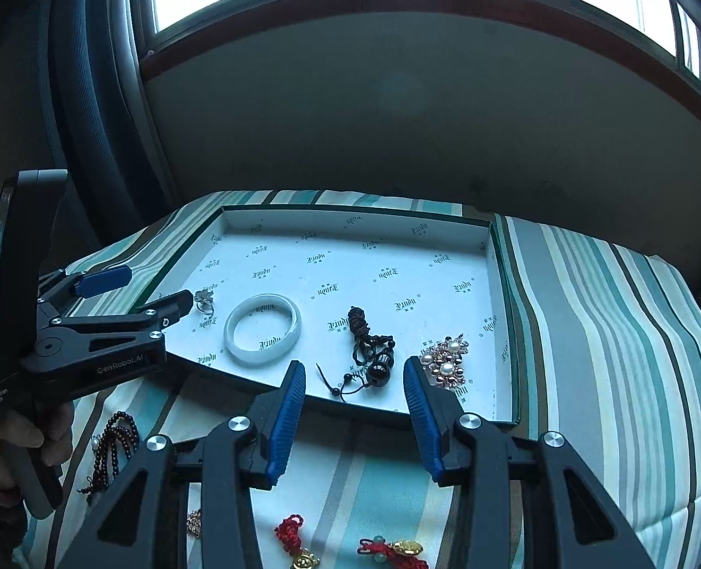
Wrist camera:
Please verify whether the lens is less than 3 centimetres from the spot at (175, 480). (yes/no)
no
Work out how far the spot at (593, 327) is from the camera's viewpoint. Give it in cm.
Approximately 20.2 centimetres.
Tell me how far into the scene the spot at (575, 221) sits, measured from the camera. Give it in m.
Somewhere near 0.538 metres.
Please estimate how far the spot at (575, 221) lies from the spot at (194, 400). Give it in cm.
79.7 centimetres
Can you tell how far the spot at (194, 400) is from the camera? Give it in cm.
About 18.9 centimetres.
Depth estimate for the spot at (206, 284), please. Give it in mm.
The camera is 283 millimetres from the spot at (206, 284).
